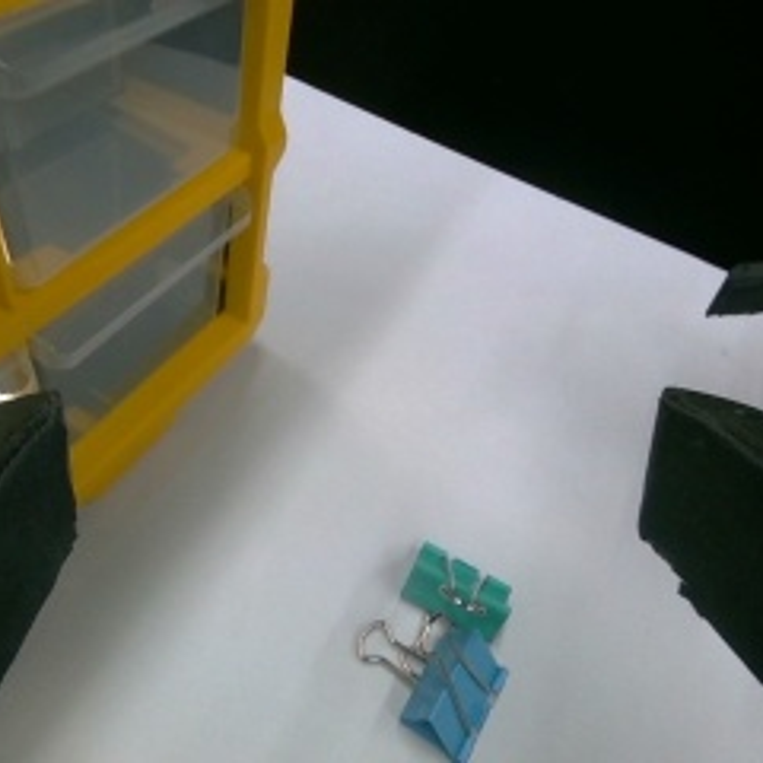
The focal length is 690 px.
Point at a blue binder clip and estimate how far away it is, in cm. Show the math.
Position in the image: (459, 678)
Edges: (402, 713), (466, 630)
Size in the image = √((466 − 402)² + (713 − 630)²) = 105 px
Actual size ≈ 3.9 cm
Depth = focal length × actual size / size in the image = 690 × 3.9 / 105 = 25.6 cm
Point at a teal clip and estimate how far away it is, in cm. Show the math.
Position in the image: (446, 589)
Edges: (413, 569), (505, 619)
Size in the image = √((505 − 413)² + (619 − 569)²) = 105 px
Actual size ≈ 4.1 cm
Depth = focal length × actual size / size in the image = 690 × 4.1 / 105 = 26.9 cm
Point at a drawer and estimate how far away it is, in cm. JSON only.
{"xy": [160, 71], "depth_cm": 21.3}
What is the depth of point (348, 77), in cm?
88.4
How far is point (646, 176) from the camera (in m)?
0.810
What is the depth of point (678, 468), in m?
0.086
